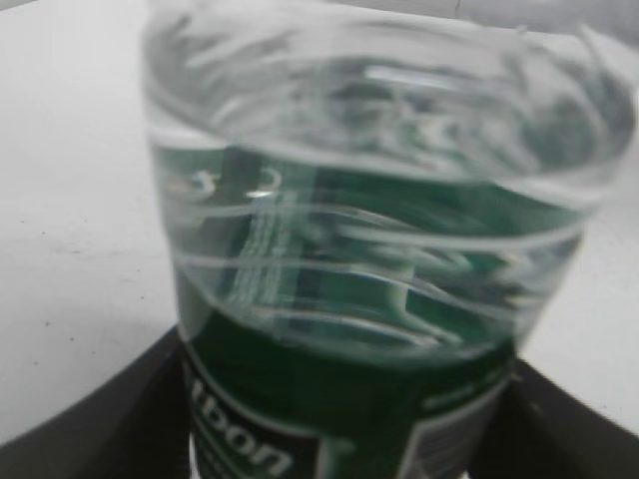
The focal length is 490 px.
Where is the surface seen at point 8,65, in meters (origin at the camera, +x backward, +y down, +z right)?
(-0.337, -0.107, -0.211)

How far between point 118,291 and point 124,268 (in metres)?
0.012

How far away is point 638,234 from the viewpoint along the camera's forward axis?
0.219m

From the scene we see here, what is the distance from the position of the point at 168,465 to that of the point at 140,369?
19 mm

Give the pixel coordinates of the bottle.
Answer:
(379, 300)

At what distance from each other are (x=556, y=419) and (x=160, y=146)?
0.799 ft

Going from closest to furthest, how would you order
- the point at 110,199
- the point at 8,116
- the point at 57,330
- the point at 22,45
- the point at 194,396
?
the point at 194,396 → the point at 57,330 → the point at 110,199 → the point at 8,116 → the point at 22,45

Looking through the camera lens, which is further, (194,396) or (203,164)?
(203,164)

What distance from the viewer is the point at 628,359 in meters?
0.162

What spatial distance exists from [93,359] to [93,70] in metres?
0.250

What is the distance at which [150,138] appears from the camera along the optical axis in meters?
0.280

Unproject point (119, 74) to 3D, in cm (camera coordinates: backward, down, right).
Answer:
(-33.3, -10.0, -13.5)

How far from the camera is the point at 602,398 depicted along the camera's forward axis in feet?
0.491

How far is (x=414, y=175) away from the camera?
268 millimetres

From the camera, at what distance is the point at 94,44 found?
37.6 centimetres

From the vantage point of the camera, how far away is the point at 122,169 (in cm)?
24.1

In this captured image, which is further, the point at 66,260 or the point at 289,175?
the point at 289,175

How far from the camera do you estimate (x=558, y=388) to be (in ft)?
0.282
